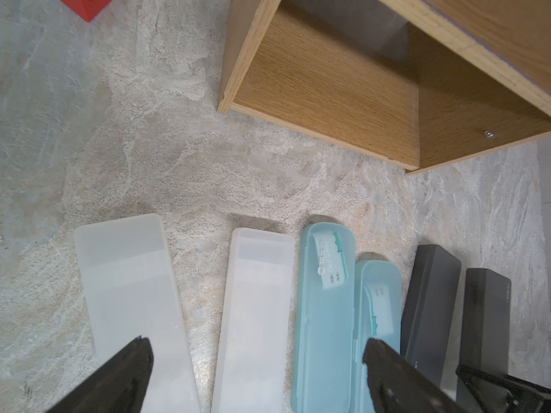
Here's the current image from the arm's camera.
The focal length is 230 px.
Query: Give the range difference of the point at (428, 300) relative to the point at (309, 329). [mm]
Result: 80
Query: how much farther is the point at (150, 160) compared to the pale grey cases at pixel (130, 285)
[mm]
Result: 37
Query: What's the distance to the point at (351, 299) from the camera position (mm)?
Result: 294
